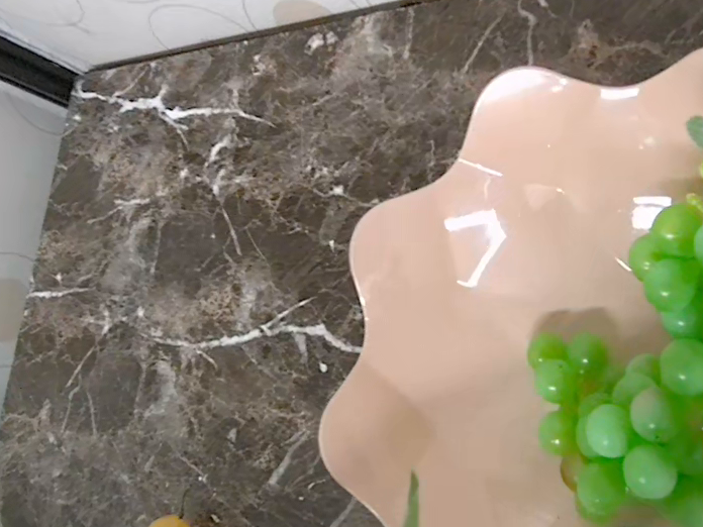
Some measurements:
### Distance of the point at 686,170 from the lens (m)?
0.273

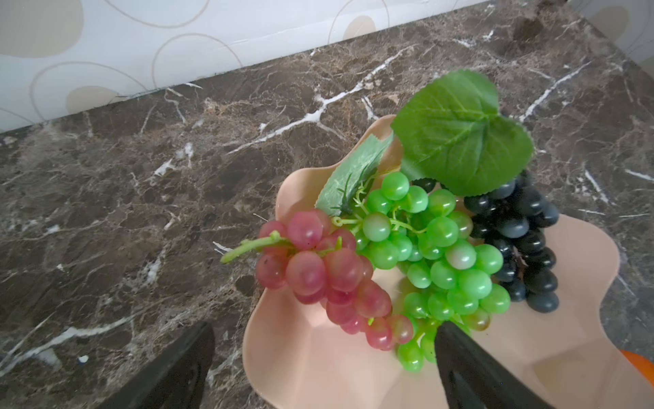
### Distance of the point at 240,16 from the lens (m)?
0.252

